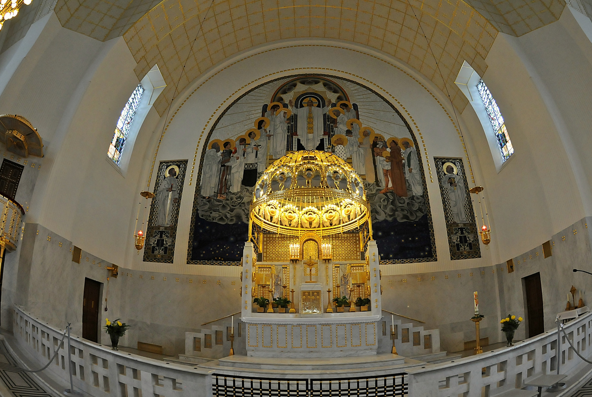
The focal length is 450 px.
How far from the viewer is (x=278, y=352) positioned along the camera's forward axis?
1101cm

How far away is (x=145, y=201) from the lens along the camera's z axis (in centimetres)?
1492

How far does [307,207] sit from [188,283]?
433cm

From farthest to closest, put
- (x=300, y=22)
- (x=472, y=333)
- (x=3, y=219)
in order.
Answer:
(x=300, y=22), (x=472, y=333), (x=3, y=219)

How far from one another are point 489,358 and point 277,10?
41.8ft

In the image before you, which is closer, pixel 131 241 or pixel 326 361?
pixel 326 361

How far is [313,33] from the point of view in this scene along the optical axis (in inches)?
643

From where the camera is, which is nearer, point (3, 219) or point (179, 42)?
point (3, 219)

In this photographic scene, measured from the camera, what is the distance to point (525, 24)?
36.3 ft

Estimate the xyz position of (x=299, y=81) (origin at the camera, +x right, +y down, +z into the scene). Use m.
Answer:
(0.15, -4.28, 16.63)

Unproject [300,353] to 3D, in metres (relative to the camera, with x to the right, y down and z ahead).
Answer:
(0.12, 3.76, 10.99)

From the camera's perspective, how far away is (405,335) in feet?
40.8

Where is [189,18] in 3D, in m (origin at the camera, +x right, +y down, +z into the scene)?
(-3.17, -5.39, 13.72)

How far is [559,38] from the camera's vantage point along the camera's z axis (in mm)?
10501

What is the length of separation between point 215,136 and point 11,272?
7.80 meters

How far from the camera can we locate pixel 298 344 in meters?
11.1

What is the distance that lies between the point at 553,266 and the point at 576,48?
521cm

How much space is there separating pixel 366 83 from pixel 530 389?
1194 centimetres

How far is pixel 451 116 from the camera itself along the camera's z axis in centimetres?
1557

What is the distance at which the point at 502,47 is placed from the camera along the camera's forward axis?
456 inches

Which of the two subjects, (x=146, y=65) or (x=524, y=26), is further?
(x=146, y=65)

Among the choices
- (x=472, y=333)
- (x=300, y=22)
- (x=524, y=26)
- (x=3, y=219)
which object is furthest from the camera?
(x=300, y=22)

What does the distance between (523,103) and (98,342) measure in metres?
12.9
